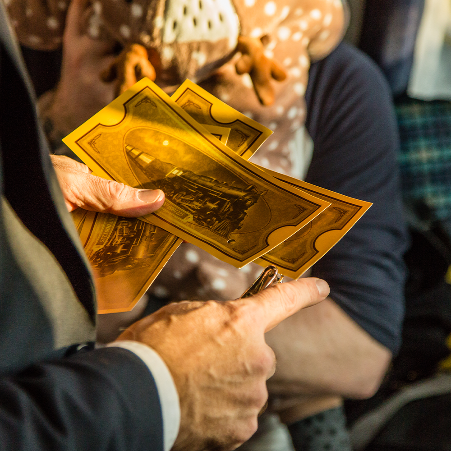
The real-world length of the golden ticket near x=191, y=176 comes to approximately 7in.
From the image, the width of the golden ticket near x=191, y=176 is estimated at 4in.
